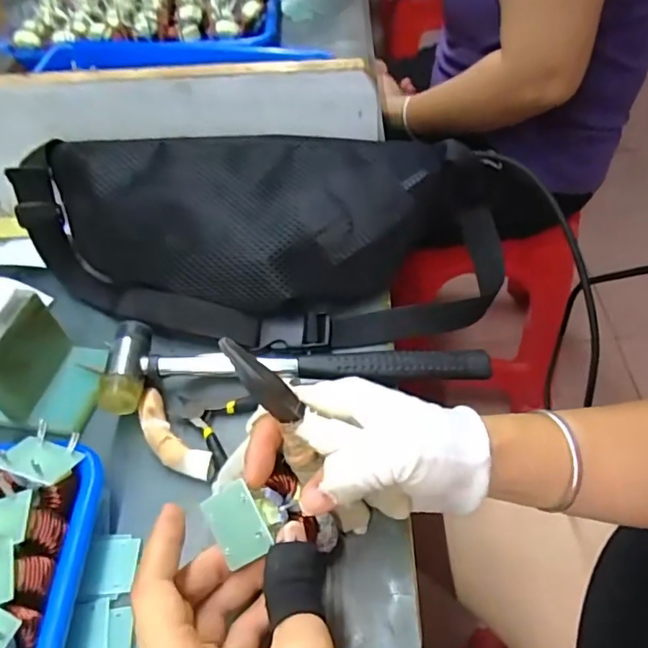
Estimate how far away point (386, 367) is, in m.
0.35
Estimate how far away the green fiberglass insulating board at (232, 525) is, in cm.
25.4
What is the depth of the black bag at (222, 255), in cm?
39.9
